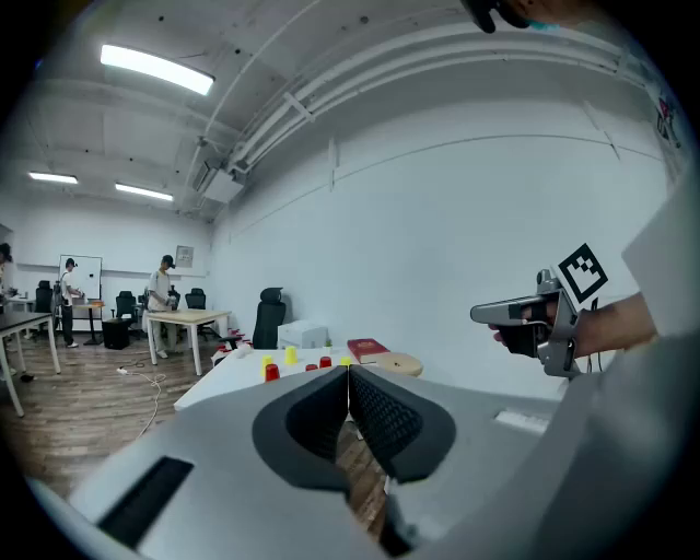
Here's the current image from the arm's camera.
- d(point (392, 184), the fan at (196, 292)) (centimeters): fan not found
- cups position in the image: (270, 372)
